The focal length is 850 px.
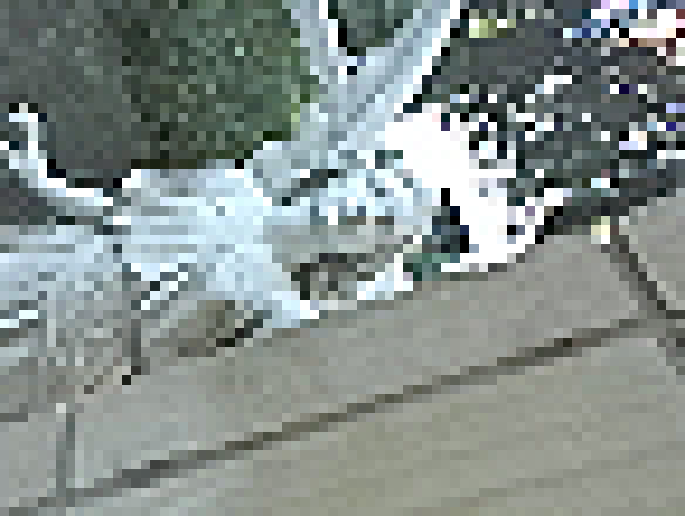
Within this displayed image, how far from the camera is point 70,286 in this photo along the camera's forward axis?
928 millimetres

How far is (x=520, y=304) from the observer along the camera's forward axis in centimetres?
52.3

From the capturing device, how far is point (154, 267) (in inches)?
36.78

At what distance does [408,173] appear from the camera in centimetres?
106.8

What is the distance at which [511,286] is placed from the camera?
53.5 centimetres

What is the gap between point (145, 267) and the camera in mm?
935

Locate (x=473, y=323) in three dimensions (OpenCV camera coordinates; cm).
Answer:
(7.6, 4.0, 52.5)

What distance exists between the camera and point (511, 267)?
550 mm

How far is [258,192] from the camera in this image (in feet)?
3.426

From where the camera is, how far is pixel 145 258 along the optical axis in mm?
941
